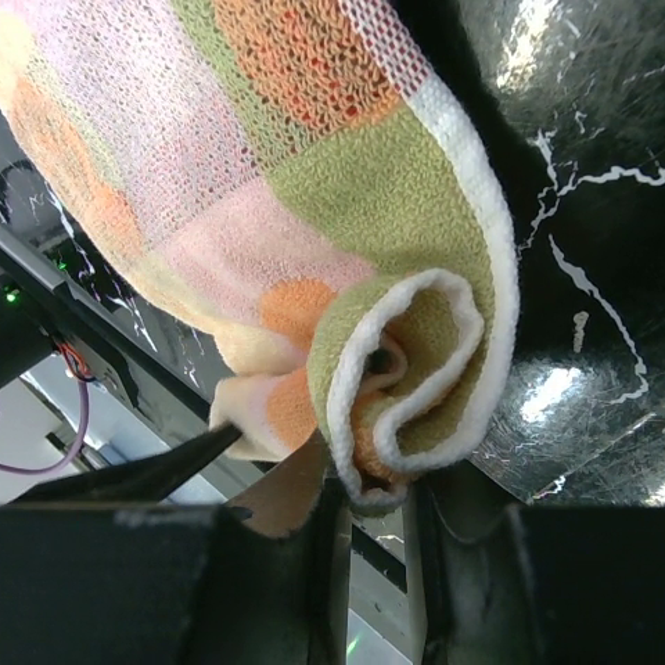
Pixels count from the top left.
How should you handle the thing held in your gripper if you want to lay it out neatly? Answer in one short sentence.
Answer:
Keep hold of its edge, lift it gently so the folds fall open, then lower it flat onto the surface.
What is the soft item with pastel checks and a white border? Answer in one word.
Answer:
Towel
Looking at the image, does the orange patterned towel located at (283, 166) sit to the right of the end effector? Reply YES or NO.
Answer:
NO
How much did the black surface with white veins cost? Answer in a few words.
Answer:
Can't tell from the photo.
